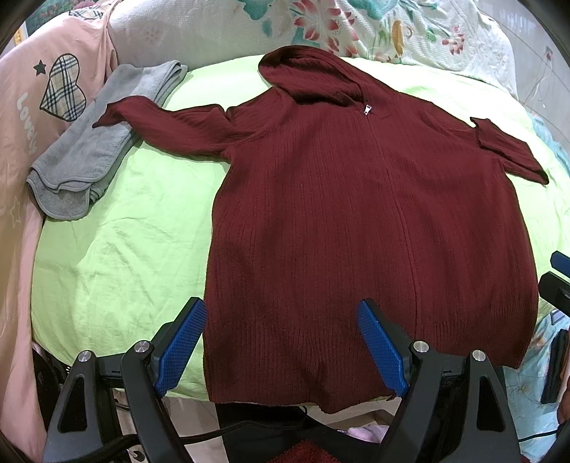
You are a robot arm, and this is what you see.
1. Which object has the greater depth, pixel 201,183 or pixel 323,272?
pixel 201,183
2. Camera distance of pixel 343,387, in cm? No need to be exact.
15
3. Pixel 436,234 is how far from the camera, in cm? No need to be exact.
21
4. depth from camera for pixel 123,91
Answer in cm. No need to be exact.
40
